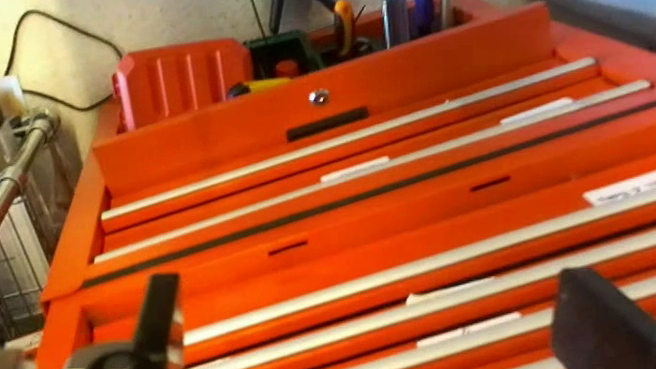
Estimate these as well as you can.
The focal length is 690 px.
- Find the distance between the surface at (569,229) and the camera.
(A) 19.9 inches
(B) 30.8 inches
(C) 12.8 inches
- A
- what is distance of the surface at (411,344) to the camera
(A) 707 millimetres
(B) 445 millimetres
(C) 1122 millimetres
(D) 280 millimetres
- B
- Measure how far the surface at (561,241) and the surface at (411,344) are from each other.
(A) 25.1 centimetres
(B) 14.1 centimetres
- B
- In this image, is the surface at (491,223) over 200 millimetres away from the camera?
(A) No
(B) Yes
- B
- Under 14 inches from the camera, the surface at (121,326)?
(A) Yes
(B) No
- B
